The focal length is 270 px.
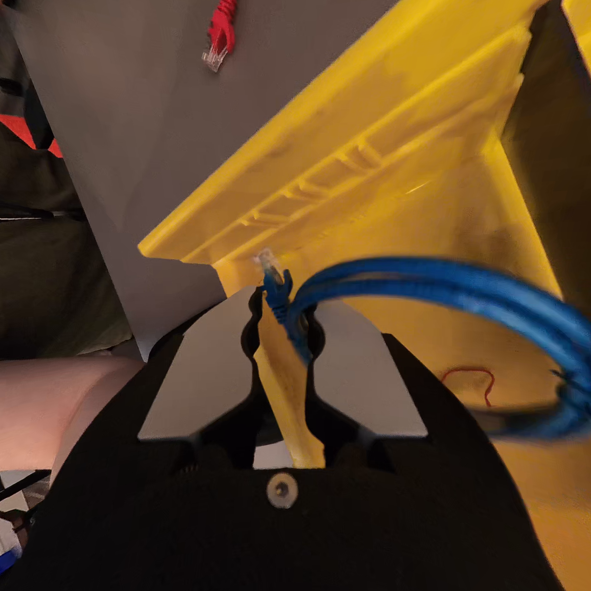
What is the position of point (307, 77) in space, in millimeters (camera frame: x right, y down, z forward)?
(7, -133, 170)

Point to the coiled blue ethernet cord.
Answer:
(451, 289)

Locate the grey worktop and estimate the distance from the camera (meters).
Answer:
(123, 123), 0.259 meters

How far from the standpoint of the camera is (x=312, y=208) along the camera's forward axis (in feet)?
0.42

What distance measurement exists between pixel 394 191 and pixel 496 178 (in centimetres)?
4.5

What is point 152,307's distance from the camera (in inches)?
11.38

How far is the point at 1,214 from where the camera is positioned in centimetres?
28.4

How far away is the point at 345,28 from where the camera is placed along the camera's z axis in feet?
0.51

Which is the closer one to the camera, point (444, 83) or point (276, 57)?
point (444, 83)

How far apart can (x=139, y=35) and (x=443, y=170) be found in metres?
0.28

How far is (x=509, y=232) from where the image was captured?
131 mm

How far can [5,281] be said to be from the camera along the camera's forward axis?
0.876ft

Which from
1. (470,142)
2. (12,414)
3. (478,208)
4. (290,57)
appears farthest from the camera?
(12,414)

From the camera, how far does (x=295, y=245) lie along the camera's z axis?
176mm

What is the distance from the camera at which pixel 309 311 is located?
114mm

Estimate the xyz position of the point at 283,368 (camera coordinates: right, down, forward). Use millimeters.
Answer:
(-8, 46, 163)

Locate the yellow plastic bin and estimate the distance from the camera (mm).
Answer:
(382, 141), 93 mm

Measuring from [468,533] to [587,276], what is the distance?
95mm

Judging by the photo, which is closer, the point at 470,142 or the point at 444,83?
the point at 444,83

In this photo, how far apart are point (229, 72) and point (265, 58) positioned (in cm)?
3.1
